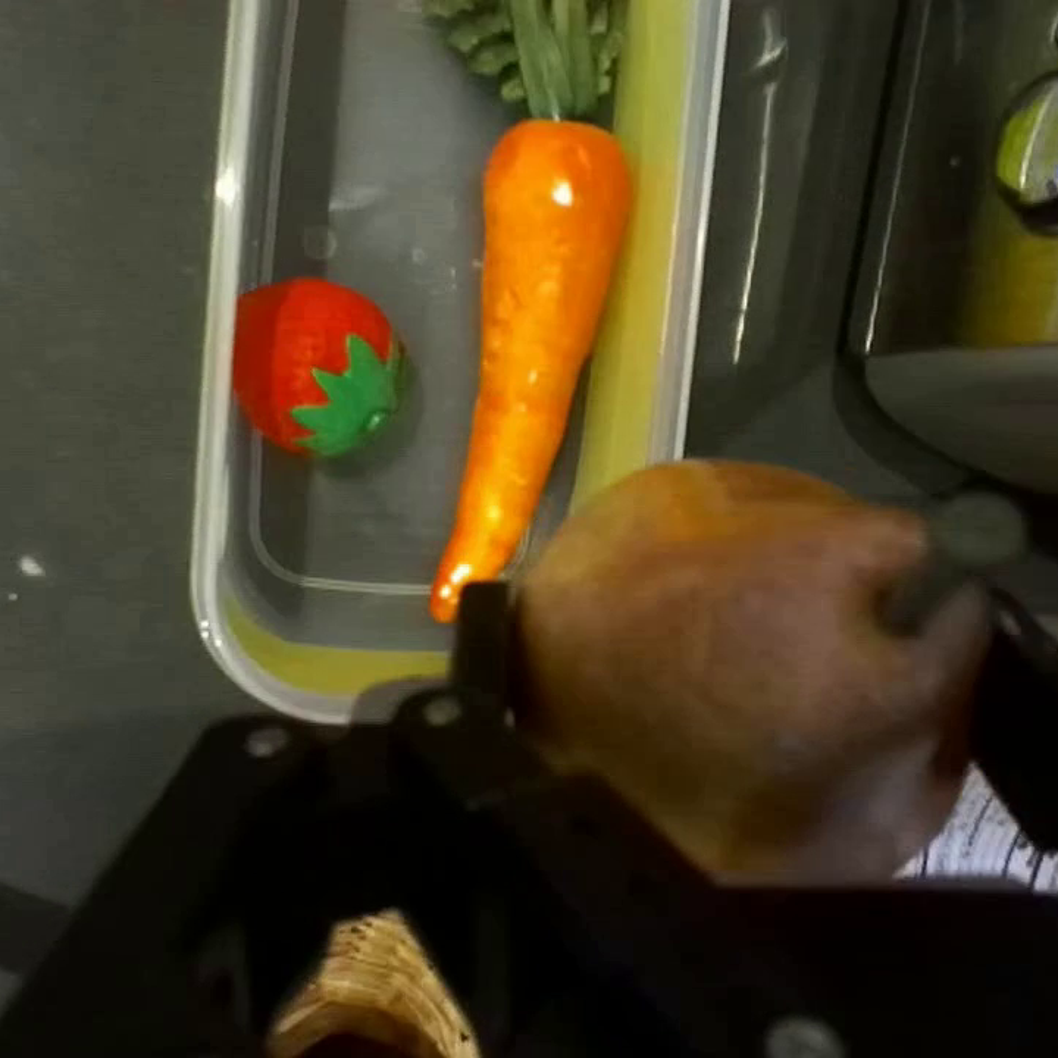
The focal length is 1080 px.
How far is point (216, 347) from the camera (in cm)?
24.2
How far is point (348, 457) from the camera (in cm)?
30.7
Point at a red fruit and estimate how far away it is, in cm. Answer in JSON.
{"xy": [288, 347], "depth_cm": 25.5}
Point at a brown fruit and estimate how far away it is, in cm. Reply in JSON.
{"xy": [736, 735], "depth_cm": 12.4}
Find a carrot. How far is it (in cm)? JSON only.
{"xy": [542, 278], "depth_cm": 28.0}
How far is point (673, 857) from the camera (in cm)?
9.0
